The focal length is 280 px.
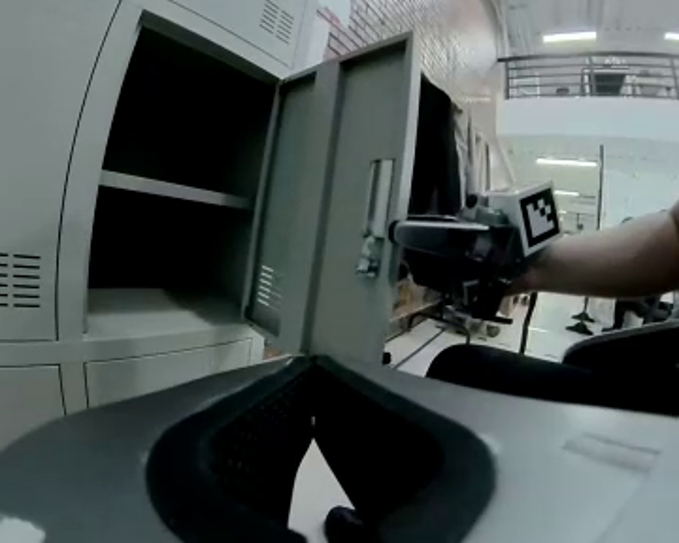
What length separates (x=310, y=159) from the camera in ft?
1.106

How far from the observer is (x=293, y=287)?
35.8 centimetres

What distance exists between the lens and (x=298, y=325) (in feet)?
1.162

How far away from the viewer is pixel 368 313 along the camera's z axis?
0.287 metres

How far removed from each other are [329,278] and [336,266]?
0.017 metres

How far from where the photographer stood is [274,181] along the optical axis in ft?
1.340

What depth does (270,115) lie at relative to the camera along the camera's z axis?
1.345ft

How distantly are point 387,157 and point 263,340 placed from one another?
36.4cm

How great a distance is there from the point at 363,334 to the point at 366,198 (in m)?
0.139

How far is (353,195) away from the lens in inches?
11.82

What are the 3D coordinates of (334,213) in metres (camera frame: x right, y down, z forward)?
(-0.005, -0.066, 0.323)

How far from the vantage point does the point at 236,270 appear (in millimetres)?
496

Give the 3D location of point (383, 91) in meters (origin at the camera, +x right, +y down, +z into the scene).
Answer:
(0.051, -0.195, 0.271)

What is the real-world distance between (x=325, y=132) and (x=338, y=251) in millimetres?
147

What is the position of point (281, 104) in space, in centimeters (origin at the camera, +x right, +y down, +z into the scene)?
(-9.0, -26.1, 39.2)

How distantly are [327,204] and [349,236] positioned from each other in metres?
0.054

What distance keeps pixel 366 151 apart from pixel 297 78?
0.194 meters

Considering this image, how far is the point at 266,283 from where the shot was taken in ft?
1.372
